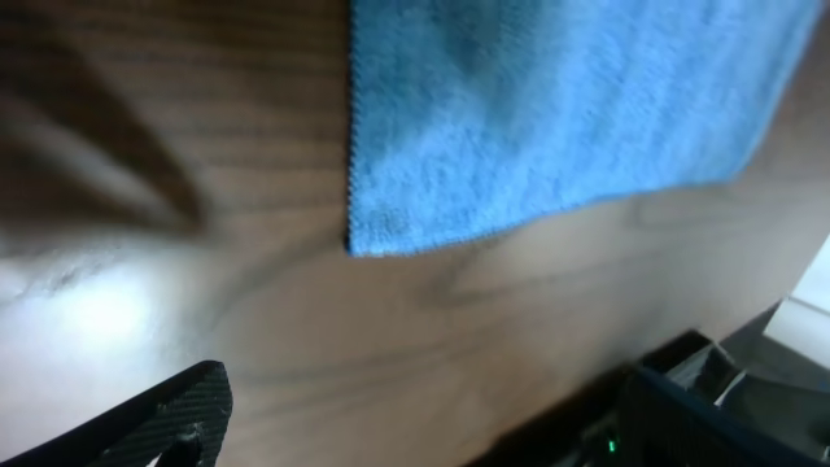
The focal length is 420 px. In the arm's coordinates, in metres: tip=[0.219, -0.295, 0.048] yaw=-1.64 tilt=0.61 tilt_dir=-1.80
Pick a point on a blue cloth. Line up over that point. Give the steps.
Blue cloth: at (542, 105)
Spot straight below the gripper: (316, 264)
Gap right in the picture ≈ 0.091 m
Gap up in the picture ≈ 0.038 m
Picture right, in the arm's axes = (cos(yaw), sin(yaw)) = (cos(-1.64), sin(-1.64)) = (-0.069, -0.998)
Picture up, in the arm's axes = (-sin(yaw), cos(yaw)) = (0.998, -0.069)
Move = gap right · picture right + gap up · picture up = 0.091 · (-0.069, -0.998) + 0.038 · (0.998, -0.069) = (0.032, -0.093) m
Goal = tip + move = (0.219, -0.295) + (0.032, -0.093) = (0.251, -0.388) m
Distance to move = √(0.032² + (-0.093)²) = 0.098 m
Lined up before moving (within 0.02 m)? 0.098 ≥ 0.02, so no
